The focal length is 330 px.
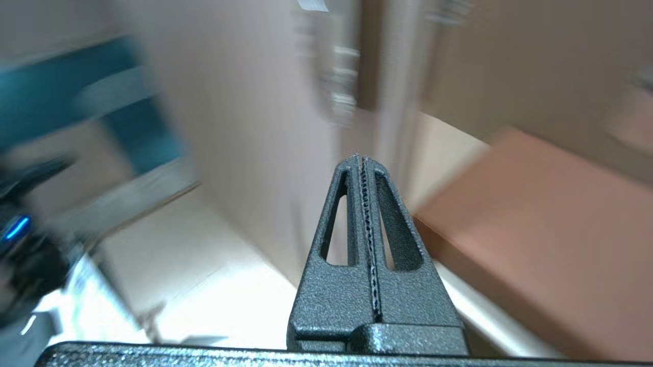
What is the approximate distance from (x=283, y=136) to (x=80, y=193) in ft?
4.478

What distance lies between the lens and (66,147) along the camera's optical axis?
170.7 cm

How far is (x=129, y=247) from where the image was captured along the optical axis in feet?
4.236

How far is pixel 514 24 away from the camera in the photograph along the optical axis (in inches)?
28.86

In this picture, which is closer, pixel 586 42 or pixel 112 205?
pixel 586 42

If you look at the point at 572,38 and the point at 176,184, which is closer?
the point at 572,38

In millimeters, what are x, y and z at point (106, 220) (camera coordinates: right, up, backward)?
(-913, -151, -1358)

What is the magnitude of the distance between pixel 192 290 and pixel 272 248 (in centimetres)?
35.2

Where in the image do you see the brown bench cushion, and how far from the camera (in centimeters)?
(535,224), 63.9 centimeters

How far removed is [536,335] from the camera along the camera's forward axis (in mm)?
581

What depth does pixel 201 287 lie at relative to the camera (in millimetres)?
1153

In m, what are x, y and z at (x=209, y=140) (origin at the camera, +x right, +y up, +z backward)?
(-0.334, 0.122, -0.939)

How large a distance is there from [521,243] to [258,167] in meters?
0.563

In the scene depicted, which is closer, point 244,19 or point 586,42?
point 244,19

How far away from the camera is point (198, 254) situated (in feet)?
4.066

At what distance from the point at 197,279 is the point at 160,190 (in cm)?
49.0

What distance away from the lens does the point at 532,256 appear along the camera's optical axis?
59.5cm

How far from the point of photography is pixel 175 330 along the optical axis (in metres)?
1.068
